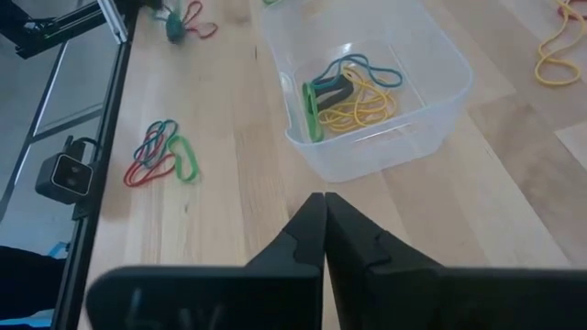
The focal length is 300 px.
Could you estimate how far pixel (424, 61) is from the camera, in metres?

0.29 m

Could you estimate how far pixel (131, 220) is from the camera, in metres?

0.33 m

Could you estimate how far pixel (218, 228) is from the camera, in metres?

0.30 m

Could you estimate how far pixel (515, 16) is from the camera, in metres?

0.32 m

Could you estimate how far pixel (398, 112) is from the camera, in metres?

0.29 m

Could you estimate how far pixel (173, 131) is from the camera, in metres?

0.39 m

